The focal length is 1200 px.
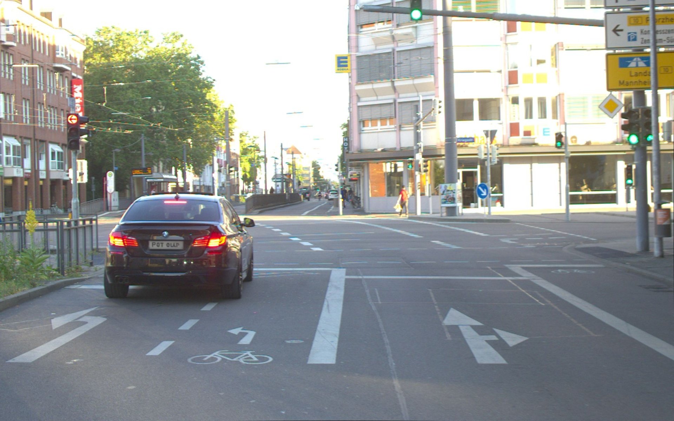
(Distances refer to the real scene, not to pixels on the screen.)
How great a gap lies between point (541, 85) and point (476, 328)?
57420 millimetres

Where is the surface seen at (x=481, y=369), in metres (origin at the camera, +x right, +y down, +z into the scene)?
(1.30, 1.44, 10.64)

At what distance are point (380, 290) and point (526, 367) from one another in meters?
7.45

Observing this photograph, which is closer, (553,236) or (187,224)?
(187,224)

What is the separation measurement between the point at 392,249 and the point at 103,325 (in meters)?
16.2

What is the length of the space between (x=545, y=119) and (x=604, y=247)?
41.4 m

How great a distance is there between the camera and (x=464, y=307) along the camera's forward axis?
16054mm

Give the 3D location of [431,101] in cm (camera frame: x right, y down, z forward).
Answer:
(538, -580, 6676)

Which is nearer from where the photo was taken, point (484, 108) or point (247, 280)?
point (247, 280)

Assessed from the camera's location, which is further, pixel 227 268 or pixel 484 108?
pixel 484 108

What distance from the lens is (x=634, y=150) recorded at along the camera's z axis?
228 ft

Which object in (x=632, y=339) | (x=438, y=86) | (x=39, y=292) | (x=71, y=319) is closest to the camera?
(x=632, y=339)

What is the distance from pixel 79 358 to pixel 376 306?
5541 millimetres

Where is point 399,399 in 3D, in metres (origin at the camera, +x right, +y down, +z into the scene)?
(0.49, 1.46, 9.16)

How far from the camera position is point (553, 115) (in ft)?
231

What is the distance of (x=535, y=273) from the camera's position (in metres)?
22.0

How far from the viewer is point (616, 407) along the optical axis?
29.5ft

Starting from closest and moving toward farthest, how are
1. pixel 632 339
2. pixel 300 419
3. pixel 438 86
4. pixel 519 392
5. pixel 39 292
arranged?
pixel 300 419 → pixel 519 392 → pixel 632 339 → pixel 39 292 → pixel 438 86

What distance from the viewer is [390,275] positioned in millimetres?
20834

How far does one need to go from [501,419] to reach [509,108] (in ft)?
206

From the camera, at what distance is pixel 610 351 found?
39.2 ft

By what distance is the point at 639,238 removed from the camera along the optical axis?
34.0 metres

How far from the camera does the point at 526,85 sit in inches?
2746
